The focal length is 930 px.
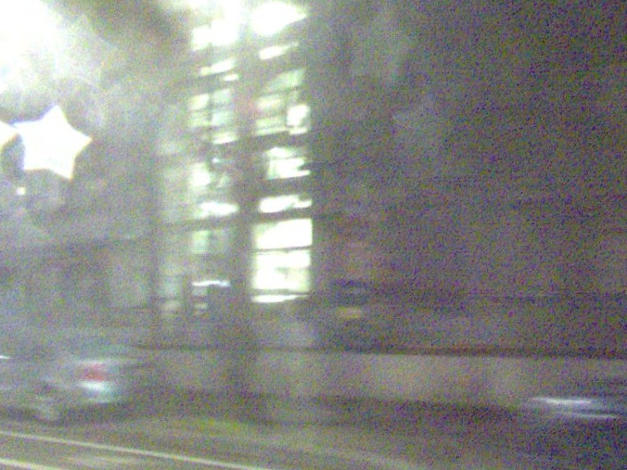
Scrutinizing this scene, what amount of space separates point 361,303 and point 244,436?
28.3 feet

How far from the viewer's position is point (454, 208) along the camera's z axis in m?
20.6

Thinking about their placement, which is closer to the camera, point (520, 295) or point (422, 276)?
point (520, 295)

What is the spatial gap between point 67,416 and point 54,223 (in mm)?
24429

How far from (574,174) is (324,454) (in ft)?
36.3

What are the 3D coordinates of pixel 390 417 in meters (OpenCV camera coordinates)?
(1.33, 3.00, 15.42)

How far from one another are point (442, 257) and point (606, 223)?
175 inches

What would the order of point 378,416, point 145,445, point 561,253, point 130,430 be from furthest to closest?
1. point 561,253
2. point 378,416
3. point 130,430
4. point 145,445

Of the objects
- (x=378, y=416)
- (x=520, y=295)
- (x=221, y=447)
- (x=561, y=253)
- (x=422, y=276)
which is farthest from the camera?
(x=422, y=276)

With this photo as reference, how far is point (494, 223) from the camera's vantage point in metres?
20.6

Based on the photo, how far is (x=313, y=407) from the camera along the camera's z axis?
17015 mm

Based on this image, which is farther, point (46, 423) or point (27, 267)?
point (27, 267)

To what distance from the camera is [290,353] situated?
18192 mm

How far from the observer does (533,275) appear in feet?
71.1

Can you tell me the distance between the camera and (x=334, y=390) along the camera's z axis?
55.1 ft

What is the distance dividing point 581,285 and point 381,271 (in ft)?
18.7

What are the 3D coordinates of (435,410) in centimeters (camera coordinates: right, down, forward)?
(205, 286, 1526)

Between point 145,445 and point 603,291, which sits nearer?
point 145,445

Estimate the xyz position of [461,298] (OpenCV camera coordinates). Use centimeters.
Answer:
(339, 141, 2094)

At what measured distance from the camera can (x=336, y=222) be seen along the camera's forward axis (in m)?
23.9

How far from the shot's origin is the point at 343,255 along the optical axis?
24710 mm

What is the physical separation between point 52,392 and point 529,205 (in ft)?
33.5

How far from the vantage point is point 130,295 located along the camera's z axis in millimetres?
28109
